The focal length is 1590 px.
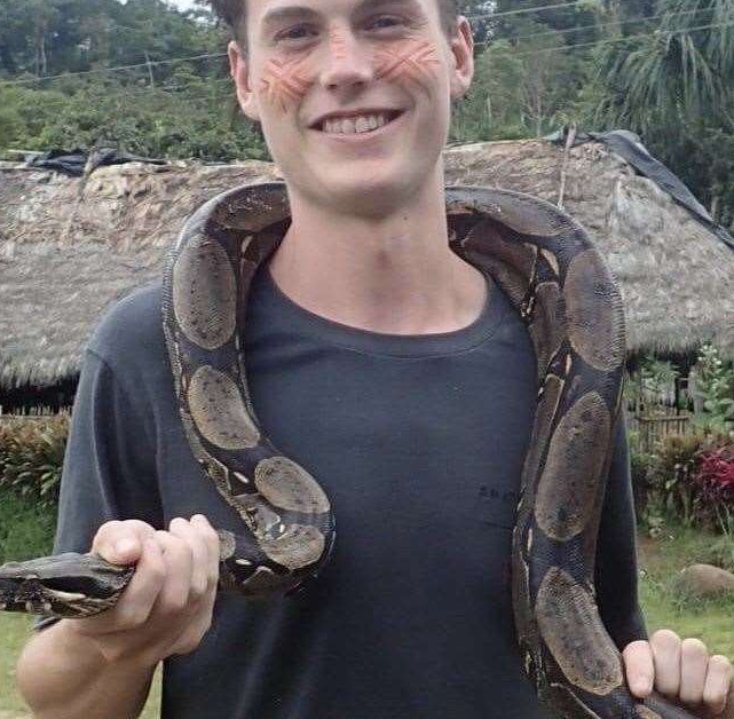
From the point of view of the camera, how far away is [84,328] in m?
22.0

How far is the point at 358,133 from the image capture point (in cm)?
220

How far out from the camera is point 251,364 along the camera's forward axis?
7.42ft

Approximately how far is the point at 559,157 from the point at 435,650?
21.8 metres

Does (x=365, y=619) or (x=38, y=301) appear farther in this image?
(x=38, y=301)

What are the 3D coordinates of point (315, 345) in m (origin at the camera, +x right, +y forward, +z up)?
(-0.07, 2.24, 0.02)

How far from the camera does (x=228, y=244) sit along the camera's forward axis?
2578mm

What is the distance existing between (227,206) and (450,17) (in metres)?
0.53

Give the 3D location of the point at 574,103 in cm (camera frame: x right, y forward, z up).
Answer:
(523, 4055, 645)

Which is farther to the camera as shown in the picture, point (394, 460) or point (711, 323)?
point (711, 323)

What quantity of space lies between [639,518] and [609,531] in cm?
1467

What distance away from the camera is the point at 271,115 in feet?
7.37

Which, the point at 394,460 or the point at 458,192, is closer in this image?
the point at 394,460

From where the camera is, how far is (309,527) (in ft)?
6.80

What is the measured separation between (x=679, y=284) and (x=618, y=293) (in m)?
19.4

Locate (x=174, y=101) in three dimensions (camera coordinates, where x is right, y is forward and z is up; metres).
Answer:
(-4.86, 40.34, 6.51)

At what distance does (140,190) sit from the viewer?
24769 millimetres

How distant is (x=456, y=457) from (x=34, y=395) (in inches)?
843

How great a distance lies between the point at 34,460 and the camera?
1683 cm

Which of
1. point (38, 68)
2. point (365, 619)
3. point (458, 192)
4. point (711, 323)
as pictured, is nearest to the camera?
point (365, 619)

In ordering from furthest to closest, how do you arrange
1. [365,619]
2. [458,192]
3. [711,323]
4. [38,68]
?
[38,68], [711,323], [458,192], [365,619]

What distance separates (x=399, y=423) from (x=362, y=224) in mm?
292

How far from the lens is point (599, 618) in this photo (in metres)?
2.30
